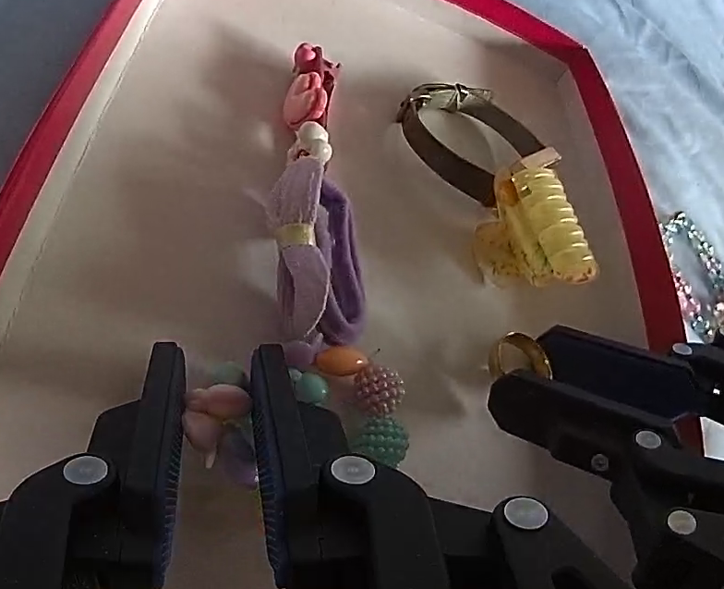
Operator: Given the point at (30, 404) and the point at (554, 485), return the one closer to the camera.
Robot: the point at (30, 404)
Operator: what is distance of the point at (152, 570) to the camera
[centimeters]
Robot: around 6.6 cm
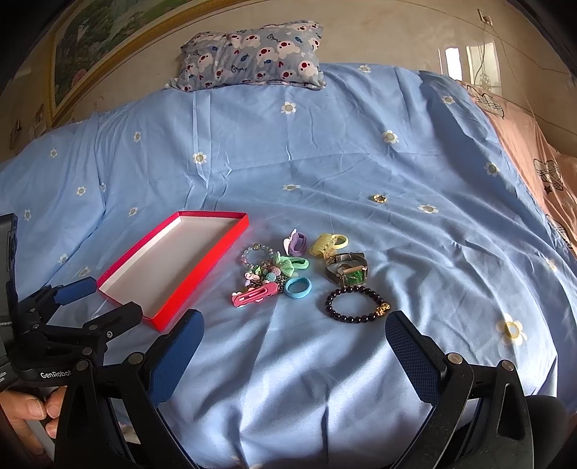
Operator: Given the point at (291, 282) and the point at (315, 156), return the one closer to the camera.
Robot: the point at (291, 282)
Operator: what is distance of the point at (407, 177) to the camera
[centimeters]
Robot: around 51.3 cm
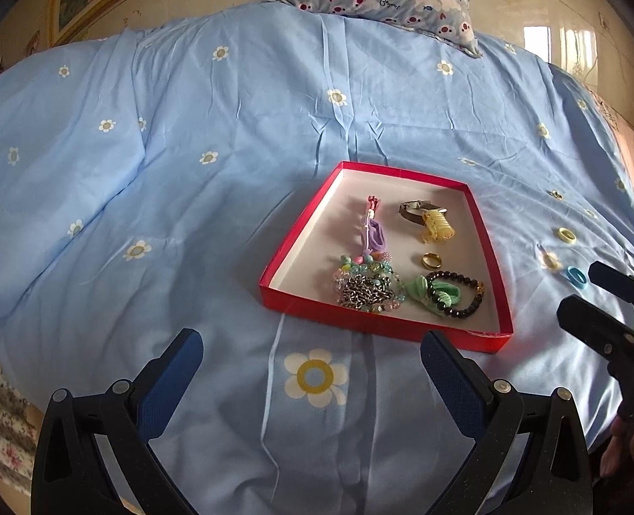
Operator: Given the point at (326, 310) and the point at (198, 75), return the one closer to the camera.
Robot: the point at (326, 310)
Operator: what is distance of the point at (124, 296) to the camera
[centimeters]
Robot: around 25.3 cm
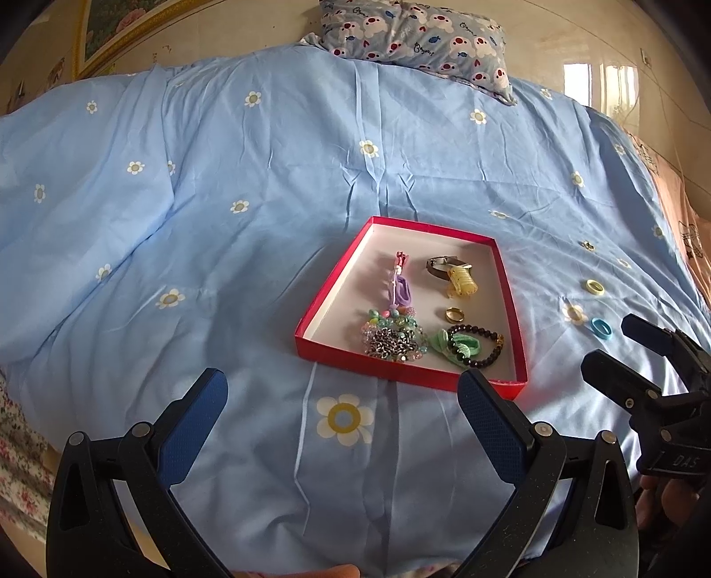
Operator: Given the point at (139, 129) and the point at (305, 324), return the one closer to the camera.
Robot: the point at (305, 324)
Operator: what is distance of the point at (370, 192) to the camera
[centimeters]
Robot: around 57.6 cm
